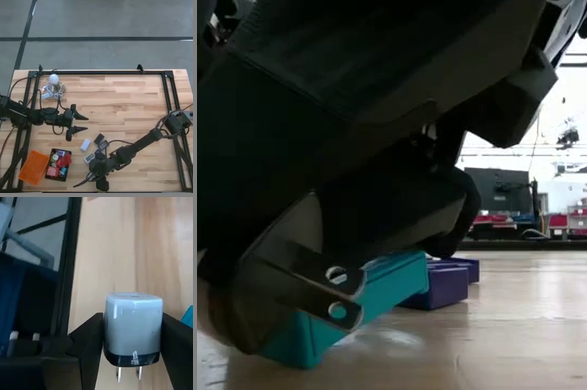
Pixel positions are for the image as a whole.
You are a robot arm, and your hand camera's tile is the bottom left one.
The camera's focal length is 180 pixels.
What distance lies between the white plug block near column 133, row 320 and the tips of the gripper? Roughly 1.0 in.
